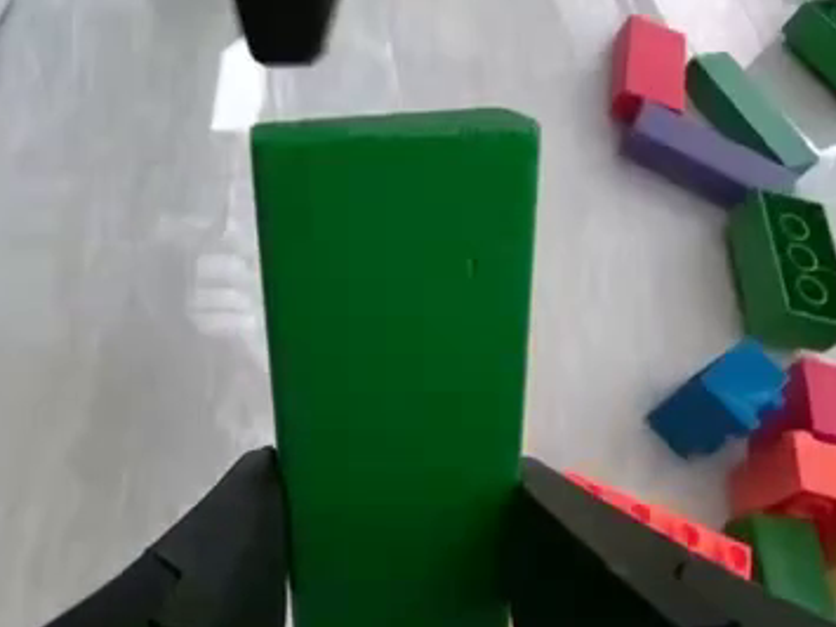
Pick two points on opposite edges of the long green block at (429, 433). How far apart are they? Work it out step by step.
Physical size: about 2.9 cm
Opposite edges: (279, 443), (521, 427)
Size in pixels = sqrt((521 - 279)^2 + (443 - 427)^2) = 243 px
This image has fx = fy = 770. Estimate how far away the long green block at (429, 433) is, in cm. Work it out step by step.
Depth = focal length * physical size / size in pixels = 770 * 2.9 / 243 = 9.2 cm
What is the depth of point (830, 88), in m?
0.413
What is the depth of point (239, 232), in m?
0.280
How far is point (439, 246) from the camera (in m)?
0.082
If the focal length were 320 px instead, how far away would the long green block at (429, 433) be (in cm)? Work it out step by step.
Depth = focal length * physical size / size in pixels = 320 * 2.9 / 243 = 3.8 cm
